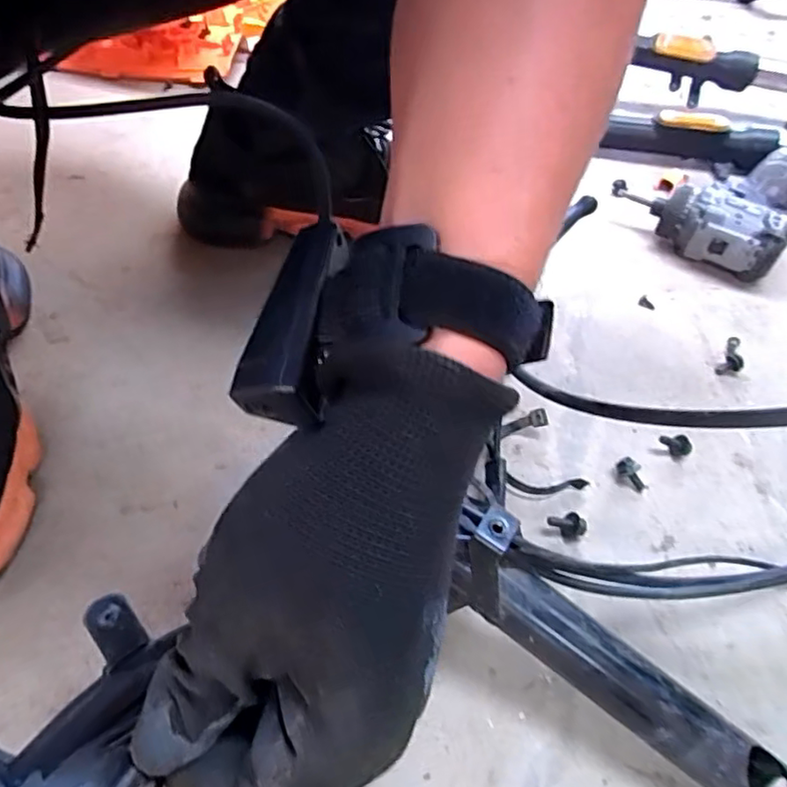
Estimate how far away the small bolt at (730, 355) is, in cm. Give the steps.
Edge pixels: (736, 337), (720, 375)
Physical size ~ 3.2 cm
Size in the image = sqrt((736 - 720)**2 + (375 - 337)**2) = 41 px
Focal length ~ 620 px
Depth = focal length * physical size / size in the image = 620 * 3.2 / 41 = 48.4 cm
